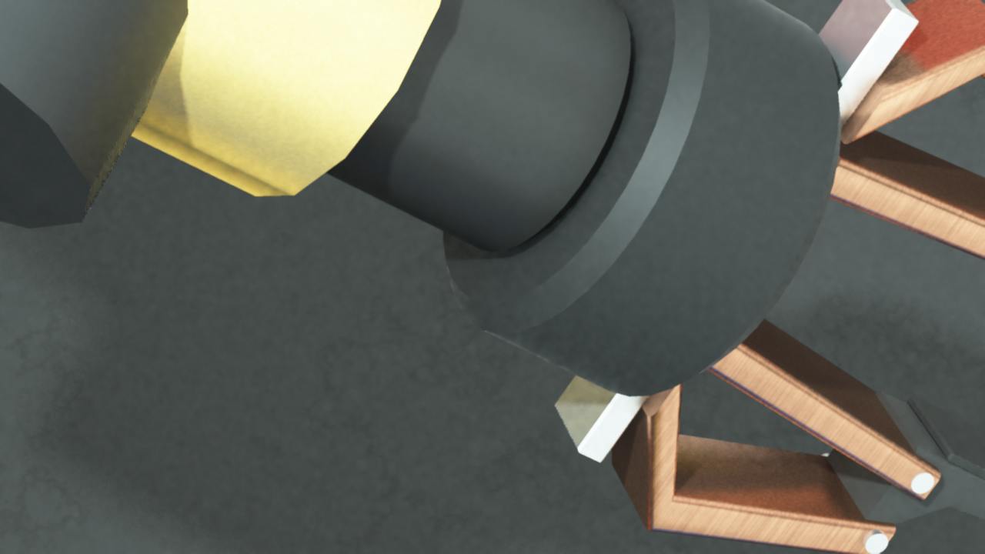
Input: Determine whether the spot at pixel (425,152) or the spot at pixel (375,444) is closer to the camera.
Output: The spot at pixel (425,152)
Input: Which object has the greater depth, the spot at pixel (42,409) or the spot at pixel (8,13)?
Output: The spot at pixel (42,409)
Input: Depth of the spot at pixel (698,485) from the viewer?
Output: 63 centimeters
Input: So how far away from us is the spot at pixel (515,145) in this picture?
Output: 56 centimeters
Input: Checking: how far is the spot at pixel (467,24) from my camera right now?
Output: 55 centimeters
